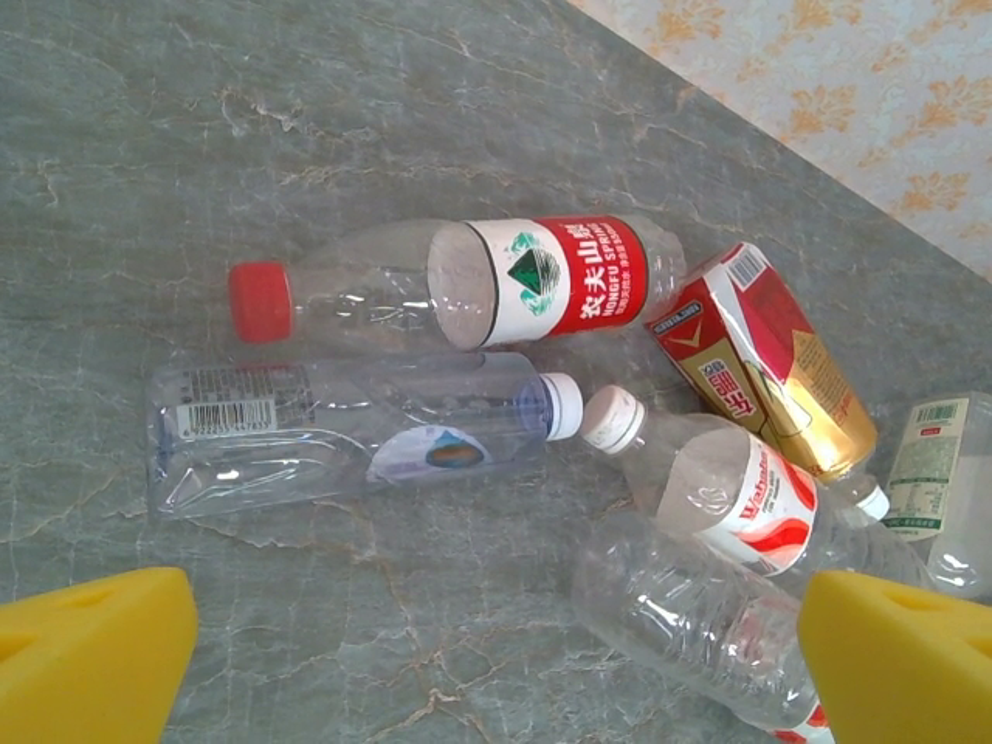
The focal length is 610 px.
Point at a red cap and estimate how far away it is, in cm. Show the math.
Position in the image: (259, 282)
Edges: (254, 263), (266, 341)
Size in the image = sqrt((266 - 254)**2 + (341 - 263)**2) = 79 px
Real size ~ 3.0 cm
Distance from the camera = focal length * real size / size in the image = 610 * 3.0 / 79 = 23.2 cm
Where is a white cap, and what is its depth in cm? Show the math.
Position in the image: (614, 414)
Edges: (593, 446), (629, 393)
Size in the image = sqrt((629 - 593)**2 + (446 - 393)**2) = 64 px
Real size ~ 3.1 cm
Distance from the camera = focal length * real size / size in the image = 610 * 3.1 / 64 = 29.5 cm
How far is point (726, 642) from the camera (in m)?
0.27
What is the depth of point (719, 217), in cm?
44.8
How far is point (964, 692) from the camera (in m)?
0.06
